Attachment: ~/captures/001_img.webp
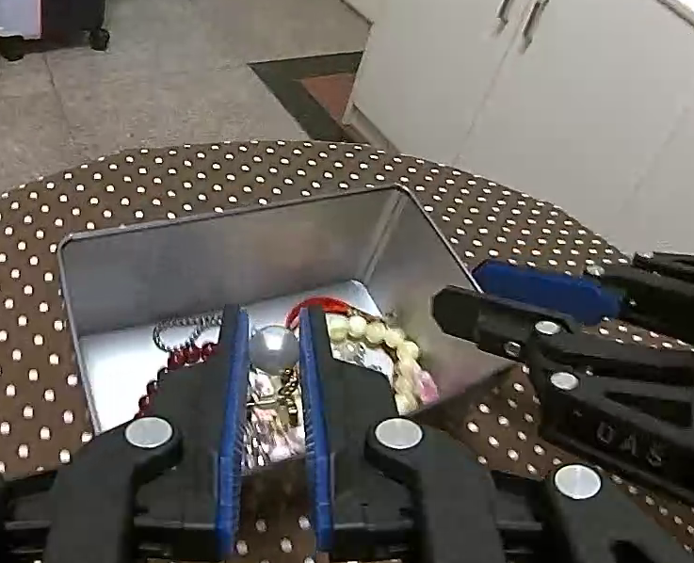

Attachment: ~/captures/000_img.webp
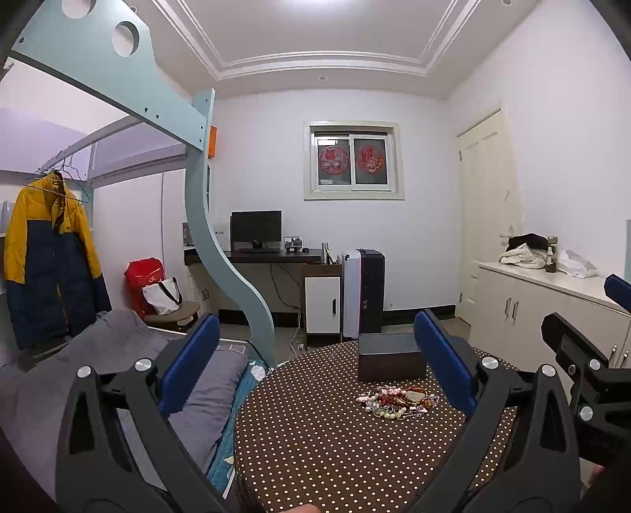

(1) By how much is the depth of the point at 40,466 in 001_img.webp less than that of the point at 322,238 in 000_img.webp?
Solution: 220.6 cm
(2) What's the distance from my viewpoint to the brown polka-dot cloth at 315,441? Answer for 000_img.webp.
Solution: 26.5 cm
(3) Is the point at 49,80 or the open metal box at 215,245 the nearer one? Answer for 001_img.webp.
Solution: the open metal box at 215,245
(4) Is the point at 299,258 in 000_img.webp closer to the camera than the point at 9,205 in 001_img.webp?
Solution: no
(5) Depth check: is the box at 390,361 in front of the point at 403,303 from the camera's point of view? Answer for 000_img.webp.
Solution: yes
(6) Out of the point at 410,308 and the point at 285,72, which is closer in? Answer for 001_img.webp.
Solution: the point at 410,308
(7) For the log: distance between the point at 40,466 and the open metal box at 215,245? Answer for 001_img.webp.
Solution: 10.9 cm
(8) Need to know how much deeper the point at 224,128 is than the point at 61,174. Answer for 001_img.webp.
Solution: 115.0 cm
